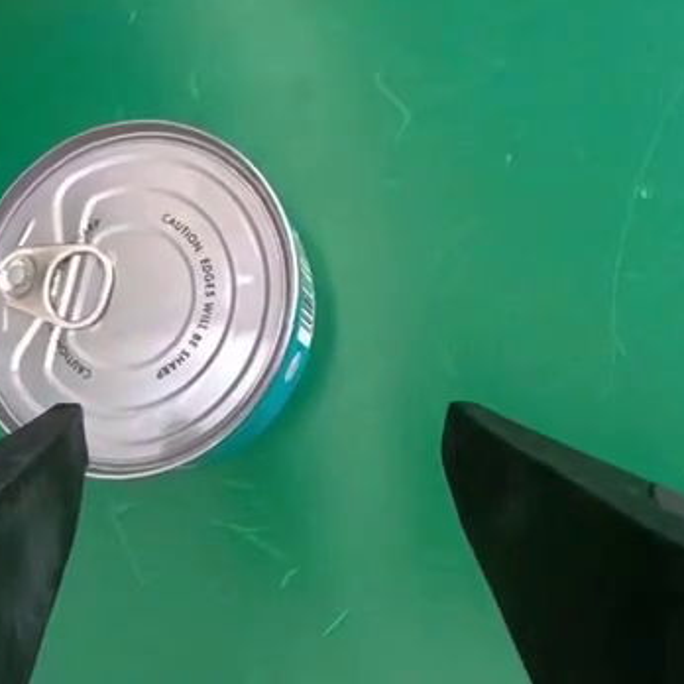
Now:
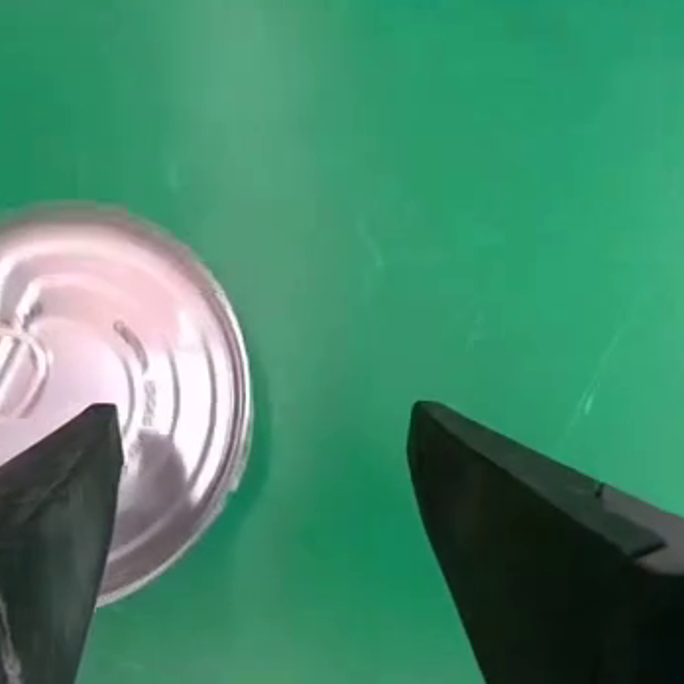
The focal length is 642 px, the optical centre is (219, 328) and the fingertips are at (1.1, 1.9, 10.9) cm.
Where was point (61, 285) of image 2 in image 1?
[115, 196]
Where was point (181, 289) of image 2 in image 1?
[223, 180]
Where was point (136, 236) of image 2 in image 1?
[174, 141]
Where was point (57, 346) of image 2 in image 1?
[120, 250]
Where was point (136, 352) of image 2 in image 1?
[192, 243]
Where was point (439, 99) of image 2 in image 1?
out of view
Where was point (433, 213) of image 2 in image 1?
[446, 52]
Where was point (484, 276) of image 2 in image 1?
[508, 99]
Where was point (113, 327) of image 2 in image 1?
[167, 223]
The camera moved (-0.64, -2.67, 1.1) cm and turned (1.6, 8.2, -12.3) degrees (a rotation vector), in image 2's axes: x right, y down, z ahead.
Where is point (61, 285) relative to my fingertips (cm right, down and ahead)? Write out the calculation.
Same point in image 1: (115, 196)
Lens distortion: small
Corrected for the turn = (115, 196) rotated by (-1.6, -8.2, 12.3) degrees = (49, 181)
Disparity in y = 181 - 285 = -104 px
Pixels from centre = 181 - 328 = -147 px
Depth = (focal length * move down - pixels from centre * move ahead) / disparity = (642 * (-2.67) - (-147) * 1.1) / (-104) = (-1714.14 - (-161.7)) / (-104) = -1552.44 / (-104) = 14.9 cm
Right of the camera = (x - centre x) * depth / focal length = (61 - 219) * 14.9 / 642 = -3.7 cm
Down from the camera = (y - centre y) * depth / focal length = (285 - 328) * 14.9 / 642 = -1.0 cm
From the fingertips = (right, down, depth) - fingertips = (-3.7, -1.0, 14.9) - (1.1, 1.9, 10.9) = (-4.8, -2.9, 4.0) cm
Is that point where the fingertips would close? no
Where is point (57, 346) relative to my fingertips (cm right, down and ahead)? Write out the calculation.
Same point in image 1: (120, 250)
Lens distortion: small
Corrected for the turn = (120, 250) rotated by (-1.6, -8.2, 12.3) degrees = (42, 236)
Disparity in y = 236 - 346 = -110 px
Pixels from centre = 236 - 328 = -92 px
Depth = (focal length * move down - pixels from centre * move ahead) / disparity = (642 * (-2.67) - (-92) * 1.1) / (-110) = (-1714.14 - (-101.2)) / (-110) = -1612.94 / (-110) = 14.7 cm
Right of the camera = (x - centre x) * depth / focal length = (57 - 219) * 14.7 / 642 = -3.7 cm
Down from the camera = (y - centre y) * depth / focal length = (346 - 328) * 14.7 / 642 = 0.4 cm
From the fingertips = (right, down, depth) - fingertips = (-3.7, 0.4, 14.7) - (1.1, 1.9, 10.9) = (-4.8, -1.5, 3.8) cm
Is that point where the fingertips would close? no
